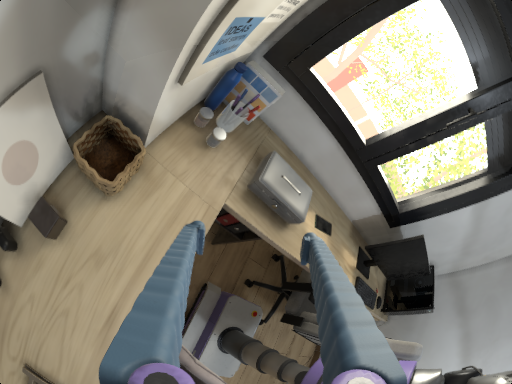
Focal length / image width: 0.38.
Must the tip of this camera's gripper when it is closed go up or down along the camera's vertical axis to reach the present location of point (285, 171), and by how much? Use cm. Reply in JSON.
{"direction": "up", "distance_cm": 15.4}

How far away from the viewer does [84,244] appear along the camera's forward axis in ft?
1.036

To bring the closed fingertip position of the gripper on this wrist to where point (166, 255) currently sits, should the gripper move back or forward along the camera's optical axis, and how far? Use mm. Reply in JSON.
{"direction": "back", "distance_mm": 155}

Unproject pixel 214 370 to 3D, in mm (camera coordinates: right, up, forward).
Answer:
(-250, -1076, 787)

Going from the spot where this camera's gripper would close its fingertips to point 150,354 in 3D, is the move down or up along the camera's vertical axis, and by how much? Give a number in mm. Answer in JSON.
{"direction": "up", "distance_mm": 27}

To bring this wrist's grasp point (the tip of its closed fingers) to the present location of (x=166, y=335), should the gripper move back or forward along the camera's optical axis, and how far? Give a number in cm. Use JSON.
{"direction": "back", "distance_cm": 24.1}

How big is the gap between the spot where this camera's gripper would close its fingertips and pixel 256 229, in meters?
0.368

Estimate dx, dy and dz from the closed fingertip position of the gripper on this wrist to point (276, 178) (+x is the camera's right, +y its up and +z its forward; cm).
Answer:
(7.5, 12.5, 36.6)

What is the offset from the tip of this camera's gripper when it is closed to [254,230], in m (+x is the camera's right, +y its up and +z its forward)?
(-0.001, -0.057, 0.376)

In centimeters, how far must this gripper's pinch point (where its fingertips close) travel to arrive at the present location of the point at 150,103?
34.5

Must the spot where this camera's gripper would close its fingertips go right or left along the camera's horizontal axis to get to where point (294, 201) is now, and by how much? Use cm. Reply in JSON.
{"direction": "right", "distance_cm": 14.3}

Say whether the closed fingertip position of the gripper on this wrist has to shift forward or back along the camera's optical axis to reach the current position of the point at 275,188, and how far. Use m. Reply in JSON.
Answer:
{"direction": "forward", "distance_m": 0.349}

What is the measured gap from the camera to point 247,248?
58.66 inches

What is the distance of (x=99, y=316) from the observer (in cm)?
28.0

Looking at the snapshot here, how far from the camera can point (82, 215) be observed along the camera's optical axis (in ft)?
1.082

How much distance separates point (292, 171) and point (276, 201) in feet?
0.496

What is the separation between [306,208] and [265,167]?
9.00 inches

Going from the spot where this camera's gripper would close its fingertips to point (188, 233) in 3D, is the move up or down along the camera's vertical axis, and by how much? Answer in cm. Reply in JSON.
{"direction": "up", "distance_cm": 2.8}

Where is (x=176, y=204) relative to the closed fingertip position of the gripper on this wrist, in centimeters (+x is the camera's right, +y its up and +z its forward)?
(-21.6, 4.4, 20.9)

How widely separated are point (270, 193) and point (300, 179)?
17.4 centimetres
